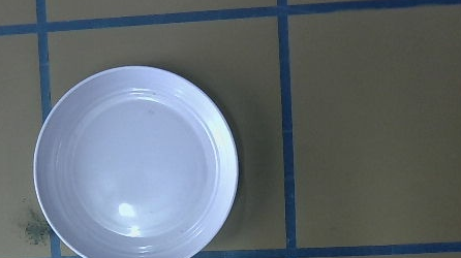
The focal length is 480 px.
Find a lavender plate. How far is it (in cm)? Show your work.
Location: (136, 166)
Edges: (33, 169), (238, 169)
Size in the image = 238 − 33 = 205 px
Real size ≈ 19.9 cm
Depth = focal length × real size ÷ size in the image = 480 × 19.9 ÷ 205 = 46.6 cm
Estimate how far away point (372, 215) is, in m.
0.47
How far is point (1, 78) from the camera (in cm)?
49.0
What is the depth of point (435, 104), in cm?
46.0
